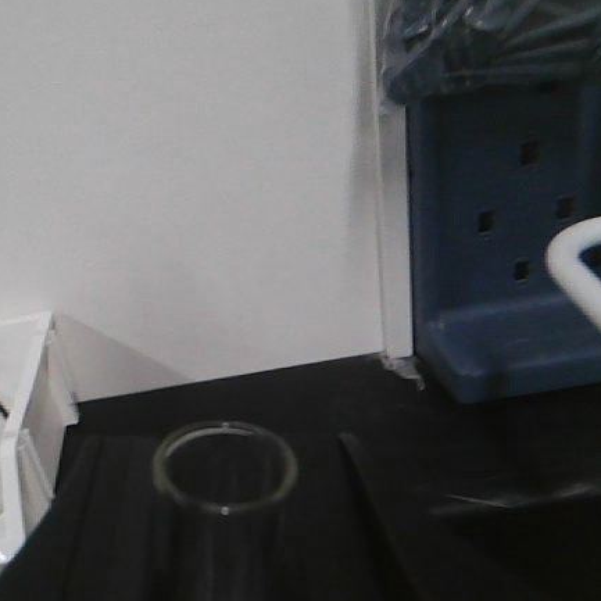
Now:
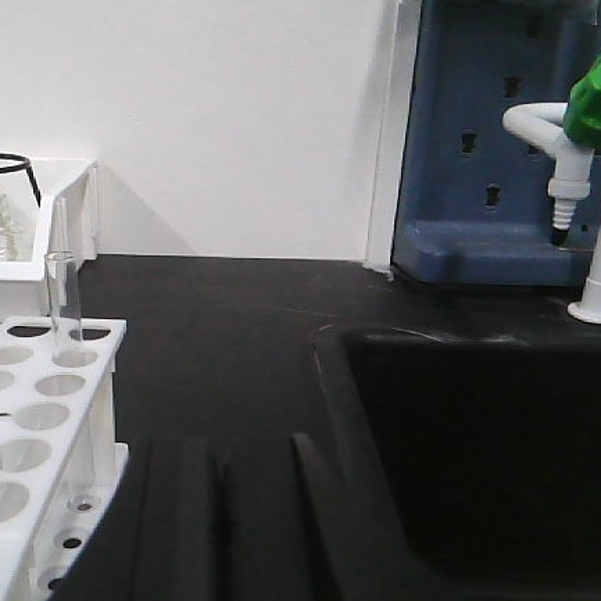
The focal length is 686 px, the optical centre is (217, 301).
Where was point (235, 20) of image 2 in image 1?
[181, 132]
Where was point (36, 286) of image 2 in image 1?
hidden
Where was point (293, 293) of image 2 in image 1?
[315, 440]
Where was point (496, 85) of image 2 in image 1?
[510, 155]
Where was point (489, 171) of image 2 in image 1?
[514, 245]
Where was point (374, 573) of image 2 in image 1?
on the gripper
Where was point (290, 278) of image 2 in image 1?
[305, 407]
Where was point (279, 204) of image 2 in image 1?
[274, 315]
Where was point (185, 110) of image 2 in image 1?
[144, 240]
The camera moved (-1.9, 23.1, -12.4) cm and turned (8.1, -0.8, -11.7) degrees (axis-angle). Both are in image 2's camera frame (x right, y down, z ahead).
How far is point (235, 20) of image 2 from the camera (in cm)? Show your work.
In image 1: (181, 132)
Lens distortion: small
With the camera's turn undone = (181, 132) rotated by (-8.1, 0.8, 11.7) degrees = (216, 229)
Shift in y = 229 - 20 = 209 px
Pixels from centre = 229 - 301 = -72 px
Depth = (focal length * move down - pixels from centre * move ahead) / shift = (686 * 23.1 - (-72) * (-12.4)) / 209 = (15846.6 - 892.8) / 209 = 14953.8 / 209 = 71.5 cm
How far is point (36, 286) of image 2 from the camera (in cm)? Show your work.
In image 1: hidden, so can't triangulate
Depth by eye ≈ 59.7 cm
